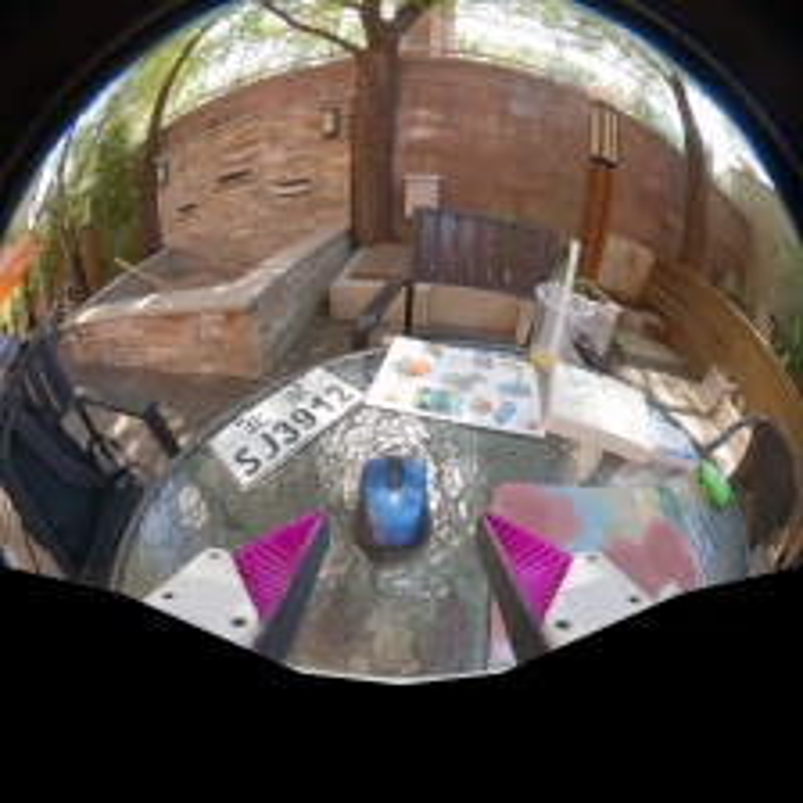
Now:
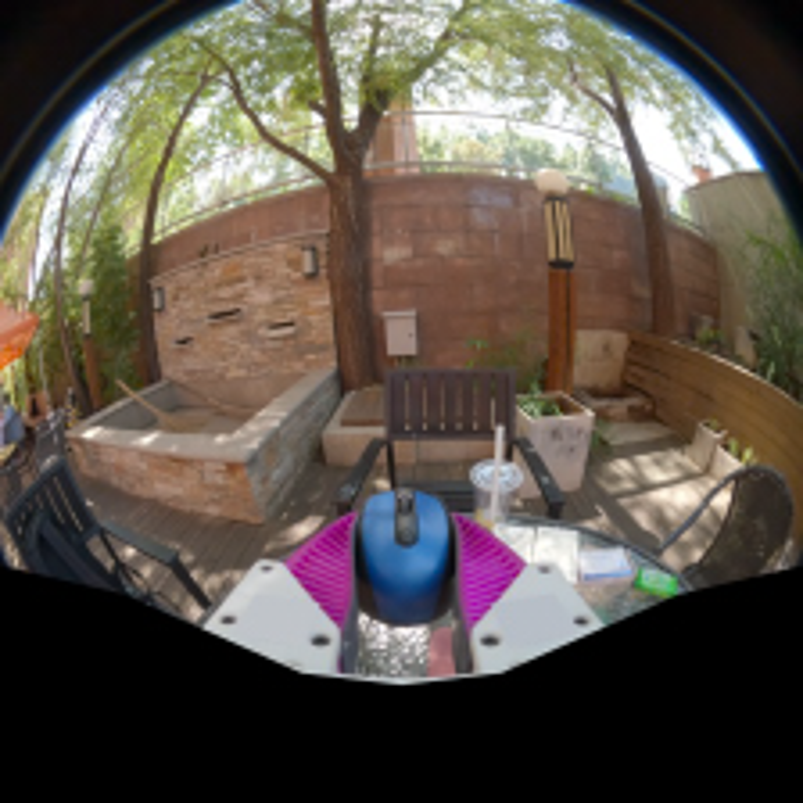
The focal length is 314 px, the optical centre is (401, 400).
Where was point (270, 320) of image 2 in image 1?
[282, 178]
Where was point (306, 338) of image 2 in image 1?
[320, 195]
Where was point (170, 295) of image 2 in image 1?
[175, 167]
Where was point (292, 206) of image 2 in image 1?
[315, 76]
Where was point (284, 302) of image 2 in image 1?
[300, 161]
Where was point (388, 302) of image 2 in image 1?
[411, 167]
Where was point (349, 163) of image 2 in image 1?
[384, 41]
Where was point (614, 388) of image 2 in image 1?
[633, 300]
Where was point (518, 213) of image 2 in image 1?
[560, 111]
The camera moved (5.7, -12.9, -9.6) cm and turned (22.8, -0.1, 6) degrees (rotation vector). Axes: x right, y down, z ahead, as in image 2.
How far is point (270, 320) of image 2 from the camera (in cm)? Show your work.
Match in image 1: (282, 178)
Lens distortion: too large to triangulate
Depth: about 302.7 cm
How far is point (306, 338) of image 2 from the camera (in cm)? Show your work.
Match in image 1: (320, 195)
Lens distortion: too large to triangulate
Depth: about 306.0 cm
